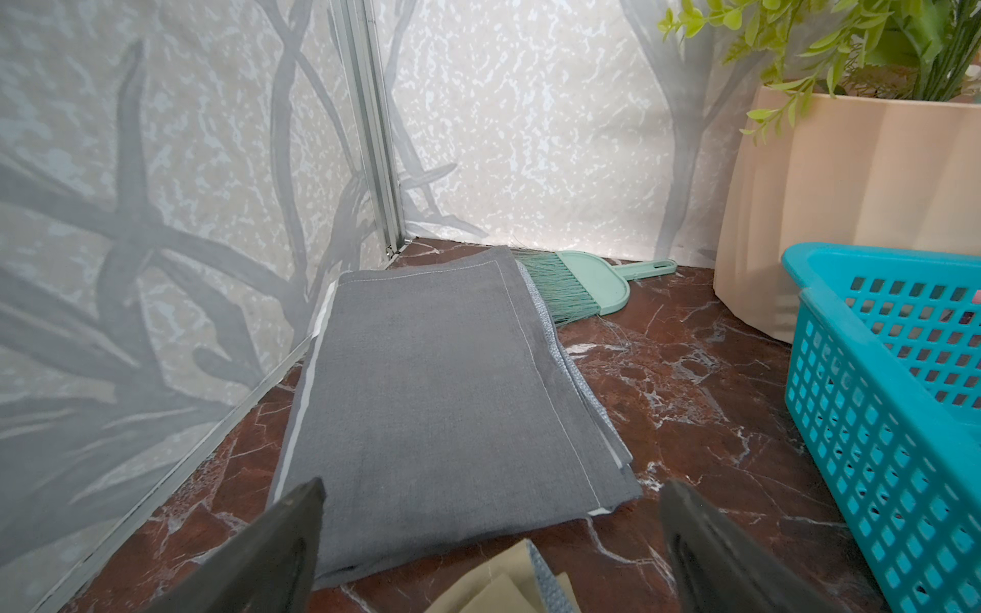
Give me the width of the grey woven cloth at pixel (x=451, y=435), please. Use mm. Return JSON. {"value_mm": 203}
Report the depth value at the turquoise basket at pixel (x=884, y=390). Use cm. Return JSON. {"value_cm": 14.1}
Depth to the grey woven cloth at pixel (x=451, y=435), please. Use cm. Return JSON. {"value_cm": 22.5}
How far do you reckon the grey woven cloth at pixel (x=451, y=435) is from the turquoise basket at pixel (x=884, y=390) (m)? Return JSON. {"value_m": 0.211}
